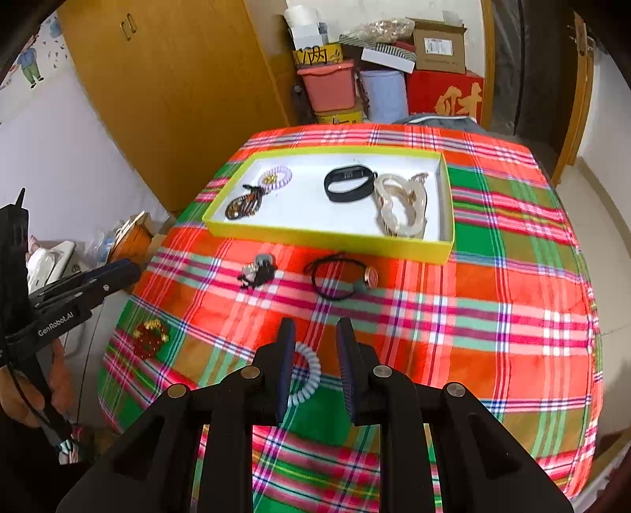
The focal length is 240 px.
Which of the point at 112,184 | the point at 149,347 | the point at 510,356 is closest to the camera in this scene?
the point at 510,356

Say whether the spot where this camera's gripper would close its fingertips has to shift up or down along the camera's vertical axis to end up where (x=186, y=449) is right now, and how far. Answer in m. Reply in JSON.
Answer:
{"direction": "down", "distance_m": 0.017}

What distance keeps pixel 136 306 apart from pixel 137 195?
3.384 feet

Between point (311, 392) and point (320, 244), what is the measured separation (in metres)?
0.140

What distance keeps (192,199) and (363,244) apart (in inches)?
43.45

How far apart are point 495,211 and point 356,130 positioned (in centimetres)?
27.7

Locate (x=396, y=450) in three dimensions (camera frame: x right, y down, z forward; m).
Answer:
(0.021, 0.046, 0.045)

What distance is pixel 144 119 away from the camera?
26.10 inches

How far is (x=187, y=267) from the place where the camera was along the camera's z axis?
283 millimetres

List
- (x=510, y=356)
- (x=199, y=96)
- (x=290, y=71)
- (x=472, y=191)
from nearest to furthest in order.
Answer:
(x=510, y=356)
(x=472, y=191)
(x=199, y=96)
(x=290, y=71)

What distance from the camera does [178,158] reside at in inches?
33.35

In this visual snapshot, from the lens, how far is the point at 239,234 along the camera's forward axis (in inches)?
10.87

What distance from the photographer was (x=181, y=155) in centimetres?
83.1

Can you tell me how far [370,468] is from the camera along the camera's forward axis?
128 millimetres

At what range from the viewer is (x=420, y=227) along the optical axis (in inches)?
7.66

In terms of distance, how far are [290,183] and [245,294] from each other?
0.171m

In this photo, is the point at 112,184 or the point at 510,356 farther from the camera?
the point at 112,184

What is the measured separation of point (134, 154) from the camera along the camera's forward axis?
31.99 inches

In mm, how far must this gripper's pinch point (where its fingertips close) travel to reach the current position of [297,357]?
77

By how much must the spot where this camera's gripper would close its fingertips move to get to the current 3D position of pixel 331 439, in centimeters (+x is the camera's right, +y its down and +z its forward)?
(1.2, 9.4, 1.9)

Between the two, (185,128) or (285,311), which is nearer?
(285,311)

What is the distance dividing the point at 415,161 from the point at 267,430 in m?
0.337

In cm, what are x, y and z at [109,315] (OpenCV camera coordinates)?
(-48.6, 11.9, 41.4)

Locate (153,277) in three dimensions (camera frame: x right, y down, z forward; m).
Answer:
(-0.226, 0.018, 0.289)

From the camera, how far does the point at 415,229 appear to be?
195mm

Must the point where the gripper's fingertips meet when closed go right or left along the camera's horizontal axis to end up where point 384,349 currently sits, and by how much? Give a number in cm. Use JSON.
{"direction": "right", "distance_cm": 5.5}

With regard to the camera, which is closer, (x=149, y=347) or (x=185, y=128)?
(x=149, y=347)
